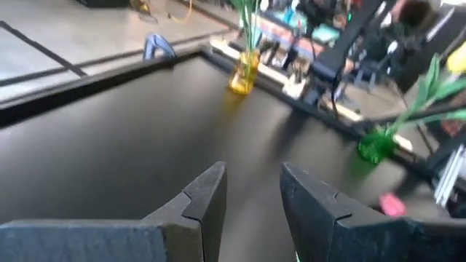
Q: longest dimension the yellow vase at pixel (x=242, y=78)
Tell me briefly.
A: End to end, the yellow vase at pixel (x=242, y=78) spans about 4.2 inches.
Q: What width must the gripper clear to close on the yellow vase at pixel (x=242, y=78)? Tell me briefly.
A: The span of the yellow vase at pixel (x=242, y=78) from edge to edge is 2.2 inches.
